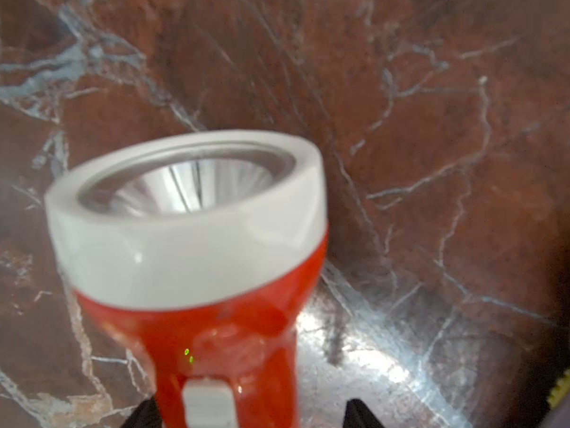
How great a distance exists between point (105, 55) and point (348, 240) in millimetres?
75

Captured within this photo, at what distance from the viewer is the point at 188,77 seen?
76 mm

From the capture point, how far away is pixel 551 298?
9.8 centimetres

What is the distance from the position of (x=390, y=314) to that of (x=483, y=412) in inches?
2.04

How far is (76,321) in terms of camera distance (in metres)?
0.10

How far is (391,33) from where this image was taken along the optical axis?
0.07 meters

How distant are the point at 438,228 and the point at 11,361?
14.7 centimetres

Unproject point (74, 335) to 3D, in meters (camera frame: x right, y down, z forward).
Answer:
(-0.072, 0.039, 0.099)

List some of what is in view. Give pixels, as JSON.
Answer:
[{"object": "red flashlight", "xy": [216, 346]}]

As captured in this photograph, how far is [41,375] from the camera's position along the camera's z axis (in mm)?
104

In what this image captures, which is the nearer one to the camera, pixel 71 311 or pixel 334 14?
pixel 334 14

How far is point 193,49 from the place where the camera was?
0.07 meters

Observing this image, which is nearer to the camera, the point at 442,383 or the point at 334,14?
the point at 334,14

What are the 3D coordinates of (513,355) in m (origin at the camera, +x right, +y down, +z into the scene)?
(0.070, 0.042, 0.105)

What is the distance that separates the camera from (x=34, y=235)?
8.7 centimetres

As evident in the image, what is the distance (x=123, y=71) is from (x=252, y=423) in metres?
0.08

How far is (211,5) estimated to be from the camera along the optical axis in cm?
7.1
